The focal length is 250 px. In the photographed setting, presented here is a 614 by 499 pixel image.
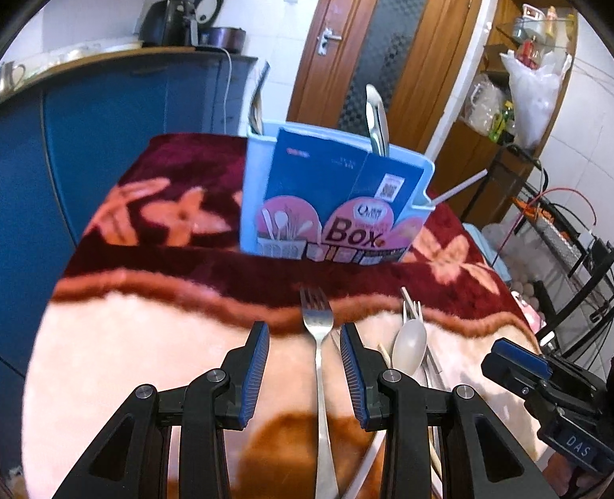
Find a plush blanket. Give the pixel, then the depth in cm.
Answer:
[112, 351], 12.2 cm

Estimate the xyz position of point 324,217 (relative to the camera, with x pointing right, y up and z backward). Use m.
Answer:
(0.014, 0.026, -0.200)

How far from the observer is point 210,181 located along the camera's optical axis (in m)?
0.300

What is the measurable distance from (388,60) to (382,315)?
1440mm

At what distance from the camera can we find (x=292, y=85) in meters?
1.216

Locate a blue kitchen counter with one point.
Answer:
(92, 131)

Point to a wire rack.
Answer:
[572,251]

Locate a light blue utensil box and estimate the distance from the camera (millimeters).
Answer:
(251, 199), 192 millimeters

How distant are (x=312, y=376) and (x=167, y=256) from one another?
0.157 m

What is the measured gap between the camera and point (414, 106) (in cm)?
117.2

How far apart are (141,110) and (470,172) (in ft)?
4.132

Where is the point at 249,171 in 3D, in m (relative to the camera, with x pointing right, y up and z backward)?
(-0.043, 0.060, -0.177)

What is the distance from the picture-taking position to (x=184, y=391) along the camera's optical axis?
0.067 metres

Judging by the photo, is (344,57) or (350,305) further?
(344,57)

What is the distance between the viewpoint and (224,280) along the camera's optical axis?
7.60 inches

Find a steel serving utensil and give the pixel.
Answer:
(377, 123)

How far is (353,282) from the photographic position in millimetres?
227

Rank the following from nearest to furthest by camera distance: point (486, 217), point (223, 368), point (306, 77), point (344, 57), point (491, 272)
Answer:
1. point (223, 368)
2. point (491, 272)
3. point (486, 217)
4. point (344, 57)
5. point (306, 77)

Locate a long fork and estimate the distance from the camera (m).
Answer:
(319, 351), 0.162 m

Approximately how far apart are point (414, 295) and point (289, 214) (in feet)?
0.490

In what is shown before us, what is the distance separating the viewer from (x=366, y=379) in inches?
2.91

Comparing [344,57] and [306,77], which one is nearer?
[344,57]

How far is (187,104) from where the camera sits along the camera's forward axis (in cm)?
76.6
